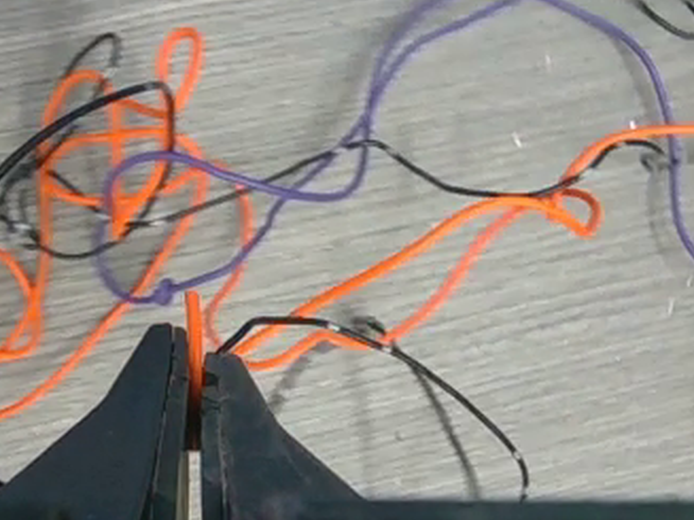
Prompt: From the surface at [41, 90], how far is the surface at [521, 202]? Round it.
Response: 5 inches

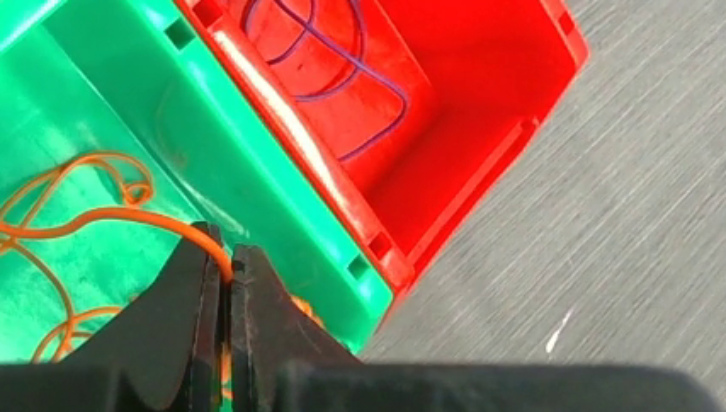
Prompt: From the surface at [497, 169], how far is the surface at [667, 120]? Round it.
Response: 7 inches

